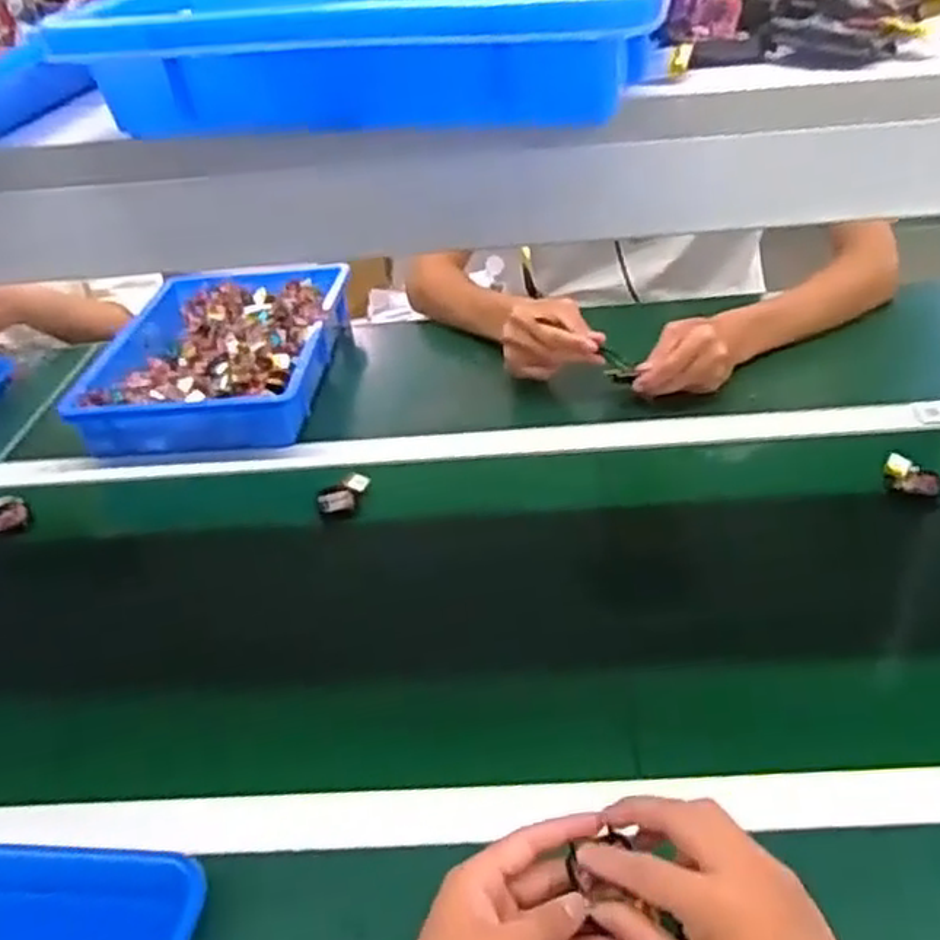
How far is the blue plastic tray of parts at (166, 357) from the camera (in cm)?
110.6
